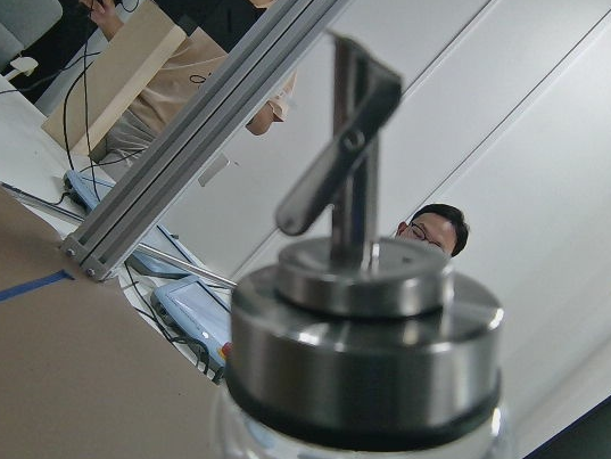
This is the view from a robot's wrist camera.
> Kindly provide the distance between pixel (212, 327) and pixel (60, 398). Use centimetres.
55.5
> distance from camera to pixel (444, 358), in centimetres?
23.1
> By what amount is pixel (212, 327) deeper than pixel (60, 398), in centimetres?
55.3
